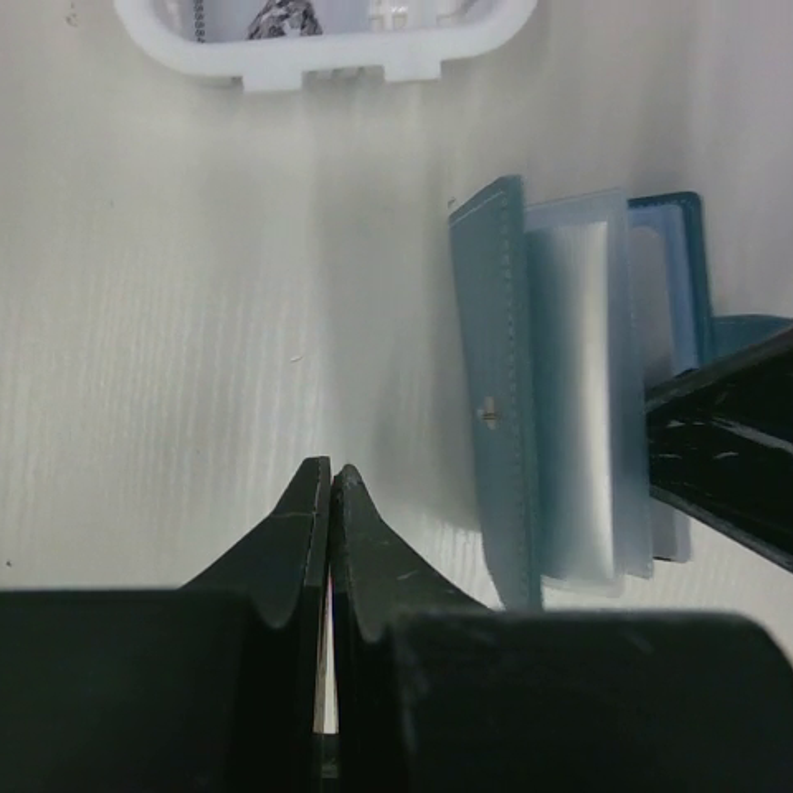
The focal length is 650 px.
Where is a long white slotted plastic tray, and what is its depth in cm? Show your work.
Position in the image: (398, 37)
Edges: (139, 45), (499, 45)
Span in the image = 499 - 139 = 360 px
Physical span: about 8.8 cm
Distance from the camera = focal length * physical span / span in the image = 650 * 8.8 / 360 = 15.9 cm
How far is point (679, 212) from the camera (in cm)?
20.5
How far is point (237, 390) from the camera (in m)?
0.20
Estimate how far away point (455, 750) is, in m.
0.03
